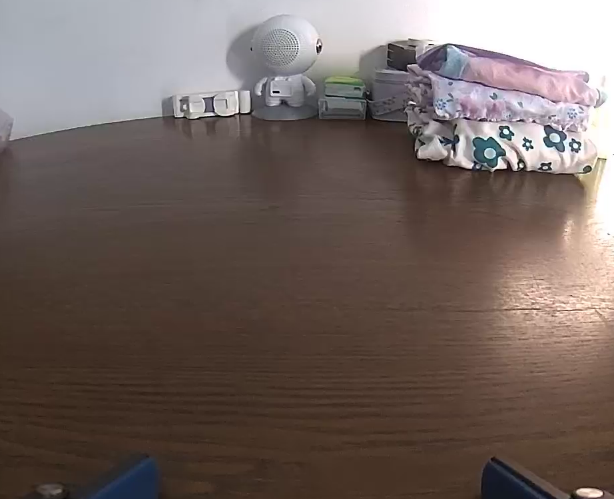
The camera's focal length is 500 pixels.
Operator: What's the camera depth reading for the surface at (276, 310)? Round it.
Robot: around 0.24 m
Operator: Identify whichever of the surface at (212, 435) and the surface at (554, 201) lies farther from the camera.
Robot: the surface at (554, 201)
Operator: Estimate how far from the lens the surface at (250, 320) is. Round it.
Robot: around 0.23 m
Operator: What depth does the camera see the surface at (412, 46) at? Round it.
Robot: around 0.59 m
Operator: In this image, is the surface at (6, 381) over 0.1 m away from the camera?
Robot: yes
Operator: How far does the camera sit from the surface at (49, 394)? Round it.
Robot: around 0.19 m
